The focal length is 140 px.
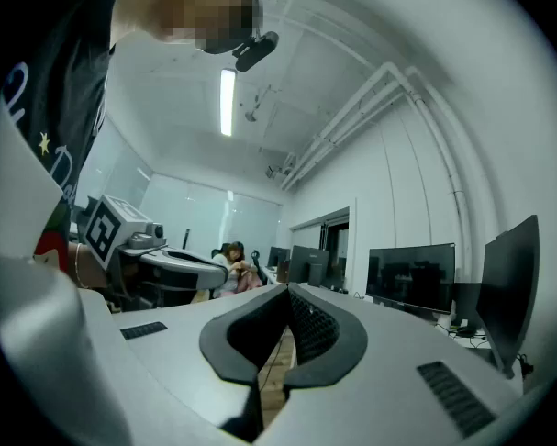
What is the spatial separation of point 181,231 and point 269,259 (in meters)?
2.206

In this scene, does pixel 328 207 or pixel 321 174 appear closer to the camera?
pixel 328 207

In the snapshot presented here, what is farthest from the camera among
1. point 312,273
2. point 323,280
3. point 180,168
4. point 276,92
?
point 180,168

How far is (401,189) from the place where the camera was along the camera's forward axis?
3.105 feet

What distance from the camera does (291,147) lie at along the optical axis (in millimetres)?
3089

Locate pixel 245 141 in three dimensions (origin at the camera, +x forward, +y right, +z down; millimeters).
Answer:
(3421, -929, -2207)

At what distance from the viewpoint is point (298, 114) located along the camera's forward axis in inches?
85.83

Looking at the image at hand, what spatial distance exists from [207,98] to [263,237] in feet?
10.913

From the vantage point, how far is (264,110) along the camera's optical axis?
7.350ft

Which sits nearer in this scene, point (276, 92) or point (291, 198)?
point (276, 92)

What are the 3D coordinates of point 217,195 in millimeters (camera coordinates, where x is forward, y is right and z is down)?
(3188, -1489, -643)

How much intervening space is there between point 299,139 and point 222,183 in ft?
6.923

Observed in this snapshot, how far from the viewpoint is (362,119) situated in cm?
132.7

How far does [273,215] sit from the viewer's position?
3604 mm

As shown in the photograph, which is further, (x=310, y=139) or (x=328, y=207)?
(x=310, y=139)

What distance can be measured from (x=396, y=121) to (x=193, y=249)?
13.365 feet

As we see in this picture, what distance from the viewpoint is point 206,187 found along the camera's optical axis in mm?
3123

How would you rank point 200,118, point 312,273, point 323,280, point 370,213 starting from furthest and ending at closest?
point 200,118, point 323,280, point 370,213, point 312,273

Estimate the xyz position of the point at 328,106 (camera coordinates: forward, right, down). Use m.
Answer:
(1.871, 0.849, -2.017)

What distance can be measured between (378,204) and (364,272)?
69.0cm

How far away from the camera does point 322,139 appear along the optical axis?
1.792 metres

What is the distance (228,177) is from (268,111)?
5.925 ft

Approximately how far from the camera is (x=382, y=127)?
1186 mm
